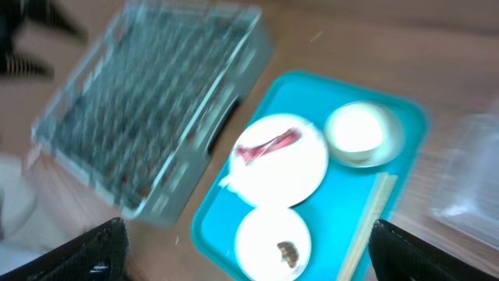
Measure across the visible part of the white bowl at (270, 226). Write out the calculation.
Physical span ≈ 12.2 cm
Opposite edges: (235, 244), (310, 244)
Apparent span = 310 - 235 = 75 px
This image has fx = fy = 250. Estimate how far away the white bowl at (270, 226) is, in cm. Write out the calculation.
Depth = focal length * physical span / apparent span = 250 * 12.2 / 75 = 40.7 cm
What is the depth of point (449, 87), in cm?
44.6
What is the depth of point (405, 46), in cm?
50.8
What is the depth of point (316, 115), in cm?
51.1
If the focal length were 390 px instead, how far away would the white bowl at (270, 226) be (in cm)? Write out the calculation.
Depth = focal length * physical span / apparent span = 390 * 12.2 / 75 = 63.4 cm
